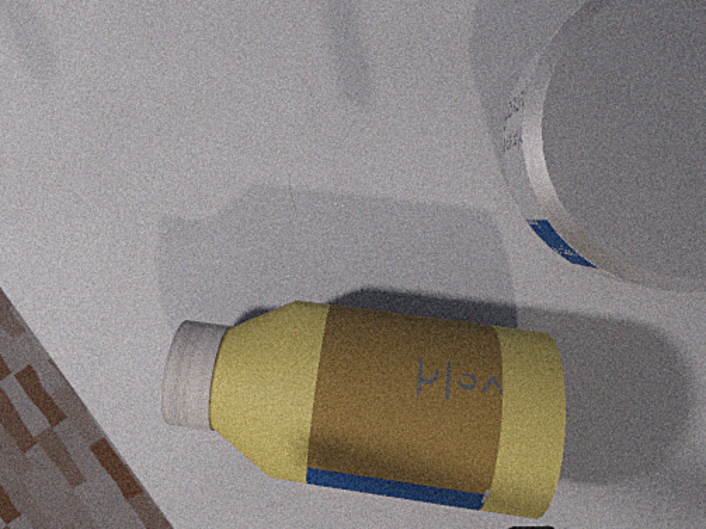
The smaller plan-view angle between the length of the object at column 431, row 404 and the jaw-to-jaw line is 7°.
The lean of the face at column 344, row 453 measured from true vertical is 71°.
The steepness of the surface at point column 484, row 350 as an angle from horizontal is 56°.
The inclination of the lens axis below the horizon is 86°.
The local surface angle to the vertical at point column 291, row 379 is 70°.
